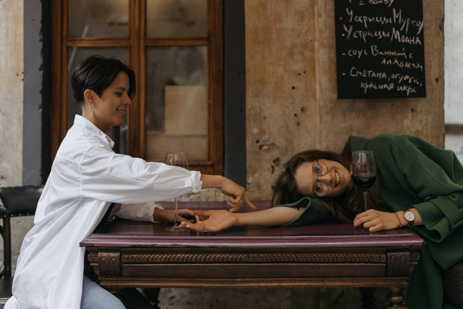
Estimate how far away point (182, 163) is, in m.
1.356
